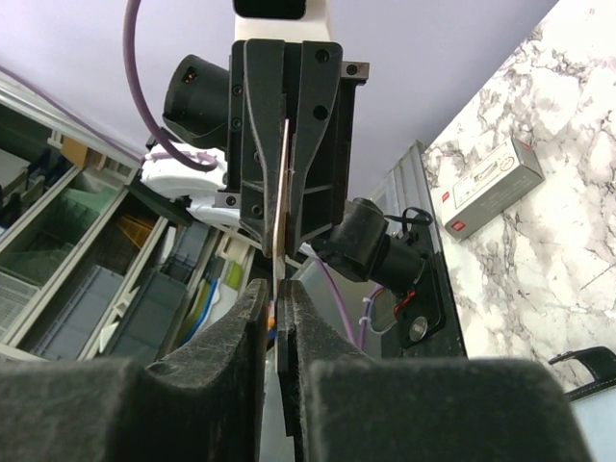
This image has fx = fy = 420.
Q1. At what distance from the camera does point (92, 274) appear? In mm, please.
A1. about 2170mm

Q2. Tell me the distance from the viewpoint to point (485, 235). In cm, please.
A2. about 46.8cm

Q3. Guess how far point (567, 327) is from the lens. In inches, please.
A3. about 12.9in

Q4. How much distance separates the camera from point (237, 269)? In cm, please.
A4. about 262.0cm

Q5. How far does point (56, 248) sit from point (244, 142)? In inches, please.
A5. about 92.9in

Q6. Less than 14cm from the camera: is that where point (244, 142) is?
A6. no

